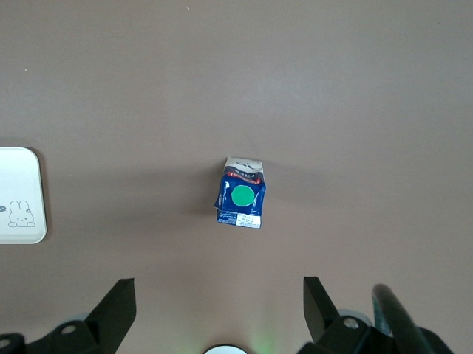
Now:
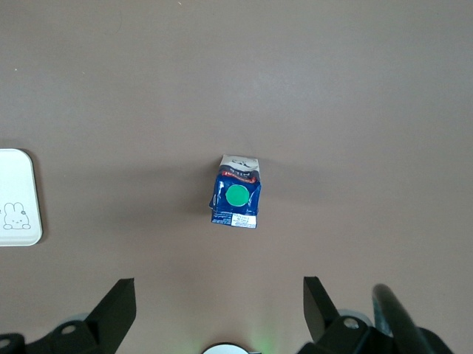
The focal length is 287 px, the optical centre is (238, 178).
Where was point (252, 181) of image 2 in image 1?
[257, 182]
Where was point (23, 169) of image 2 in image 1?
[29, 168]
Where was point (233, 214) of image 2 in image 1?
[238, 214]
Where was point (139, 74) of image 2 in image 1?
[146, 77]
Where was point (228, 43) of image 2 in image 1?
[234, 47]
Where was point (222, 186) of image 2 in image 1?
[227, 186]
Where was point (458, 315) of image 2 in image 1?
[457, 319]
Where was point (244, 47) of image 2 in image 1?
[250, 52]
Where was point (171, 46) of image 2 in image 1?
[179, 49]
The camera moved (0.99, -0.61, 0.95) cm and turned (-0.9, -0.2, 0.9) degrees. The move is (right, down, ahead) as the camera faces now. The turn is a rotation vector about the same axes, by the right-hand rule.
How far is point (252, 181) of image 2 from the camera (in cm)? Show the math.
In image 1: (257, 182)
Lens distortion: small
With the camera's turn undone = (257, 182) rotated by (0.9, 0.2, -0.9) degrees = (258, 177)
Shift in x = 258 - 252 = 6 px, too small to triangulate
Depth ~ 44.9 cm
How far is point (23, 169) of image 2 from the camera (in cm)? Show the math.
In image 1: (29, 168)
Lens distortion: small
With the camera's turn undone = (29, 168) rotated by (0.9, 0.2, -0.9) degrees = (30, 167)
Shift in x = 30 - 23 = 7 px, too small to triangulate
Depth ~ 61.4 cm
